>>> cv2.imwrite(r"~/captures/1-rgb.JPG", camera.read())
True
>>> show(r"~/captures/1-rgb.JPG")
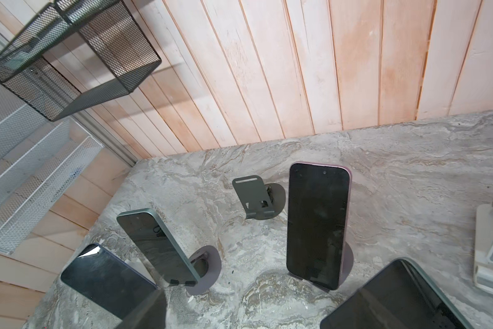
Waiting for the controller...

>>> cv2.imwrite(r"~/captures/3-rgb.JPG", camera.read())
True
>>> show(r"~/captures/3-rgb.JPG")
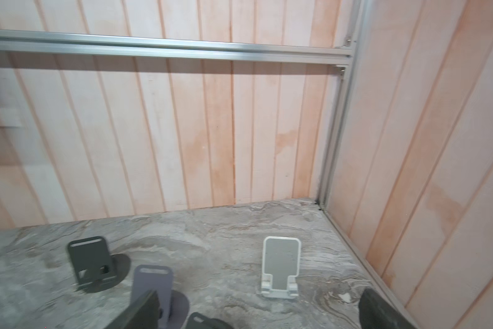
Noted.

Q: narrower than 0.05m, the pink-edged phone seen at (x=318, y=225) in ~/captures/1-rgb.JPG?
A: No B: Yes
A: A: No
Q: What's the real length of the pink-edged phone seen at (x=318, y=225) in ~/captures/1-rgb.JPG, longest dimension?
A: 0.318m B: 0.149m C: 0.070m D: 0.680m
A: B: 0.149m
